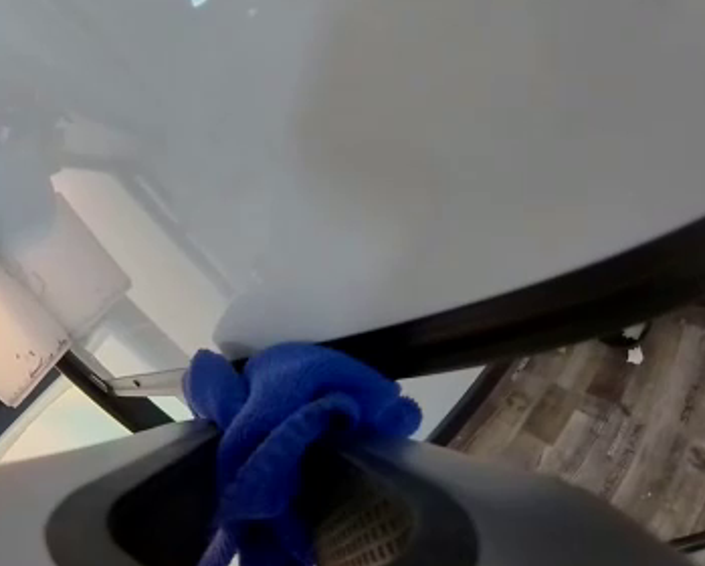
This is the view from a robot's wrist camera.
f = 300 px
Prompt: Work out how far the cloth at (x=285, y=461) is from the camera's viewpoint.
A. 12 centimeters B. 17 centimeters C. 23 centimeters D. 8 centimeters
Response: D. 8 centimeters

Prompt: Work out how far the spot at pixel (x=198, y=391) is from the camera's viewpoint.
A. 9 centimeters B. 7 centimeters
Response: A. 9 centimeters

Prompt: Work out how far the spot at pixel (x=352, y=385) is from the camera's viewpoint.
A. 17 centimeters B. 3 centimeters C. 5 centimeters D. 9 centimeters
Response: D. 9 centimeters

